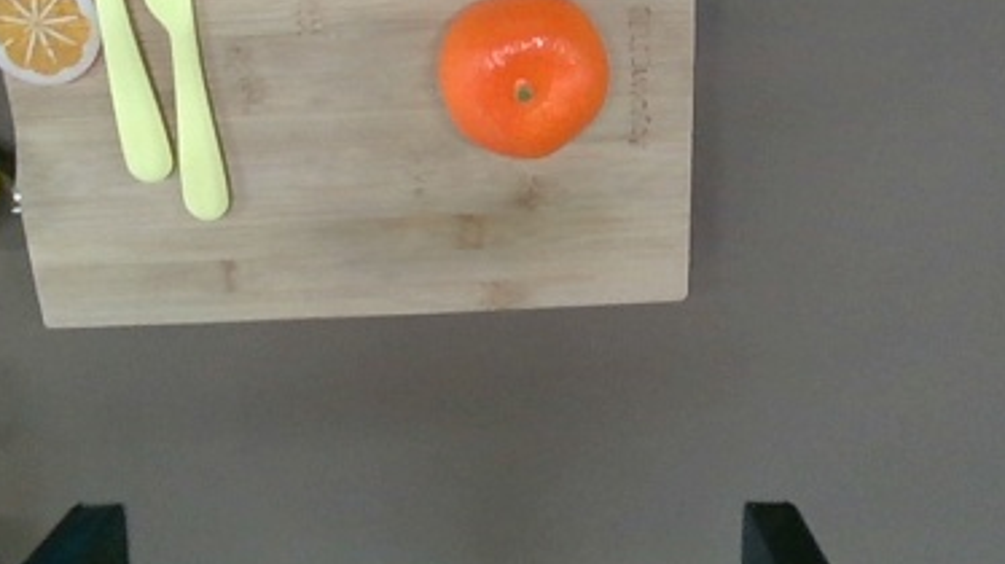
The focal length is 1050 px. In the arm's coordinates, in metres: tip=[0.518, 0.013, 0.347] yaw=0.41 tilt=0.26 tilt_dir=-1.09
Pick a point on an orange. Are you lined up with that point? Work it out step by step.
Orange: at (522, 71)
Going straight down, the gripper lands at: (463, 41)
Error right in the picture ≈ 0.025 m
Error up in the picture ≈ -0.010 m
Picture right, in the arm's axes = (cos(yaw), sin(yaw)) = (cos(0.41), sin(0.41)) = (0.917, 0.399)
Picture up, in the arm's axes = (-sin(yaw), cos(yaw)) = (-0.399, 0.917)
Move = error right × picture right + error up × picture up = 0.025 × (0.917, 0.399) + (-0.010) × (-0.399, 0.917) = (0.027, 0.001) m
New position = tip + move = (0.518, 0.013) + (0.027, 0.001) = (0.545, 0.014) m
Length of the move = √(0.027² + 0.001²) = 0.027 m
Lined up (within 0.02 m)? 0.027 ≥ 0.02, so no
